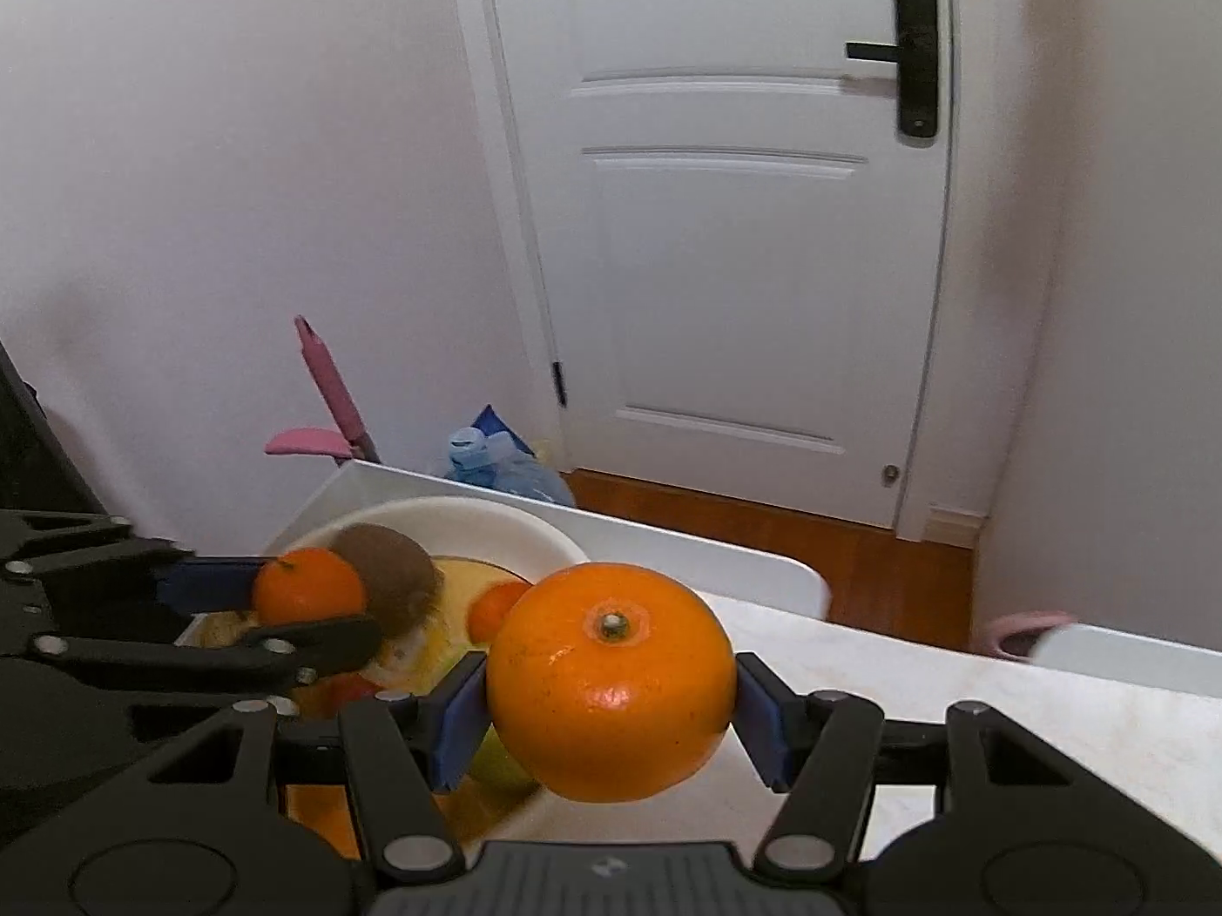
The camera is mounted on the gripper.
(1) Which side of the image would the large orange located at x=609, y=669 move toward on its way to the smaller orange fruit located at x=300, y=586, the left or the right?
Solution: left
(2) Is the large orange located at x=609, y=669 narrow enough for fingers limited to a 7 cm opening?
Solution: yes
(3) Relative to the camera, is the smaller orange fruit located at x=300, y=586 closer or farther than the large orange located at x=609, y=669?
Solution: farther
